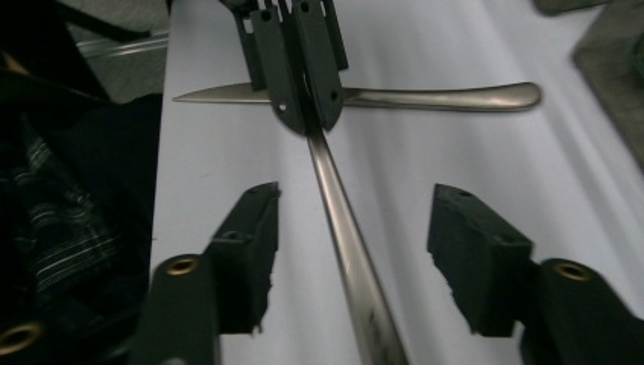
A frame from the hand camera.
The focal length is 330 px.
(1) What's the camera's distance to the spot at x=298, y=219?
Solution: roughly 18.2 centimetres
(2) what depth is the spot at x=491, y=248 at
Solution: roughly 7.0 centimetres
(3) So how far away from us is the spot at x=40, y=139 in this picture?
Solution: roughly 29.8 centimetres
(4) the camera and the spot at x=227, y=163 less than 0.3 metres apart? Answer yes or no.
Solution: yes
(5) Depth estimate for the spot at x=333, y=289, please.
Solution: roughly 16.5 centimetres
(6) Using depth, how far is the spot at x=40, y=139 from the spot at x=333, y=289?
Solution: roughly 30.8 centimetres
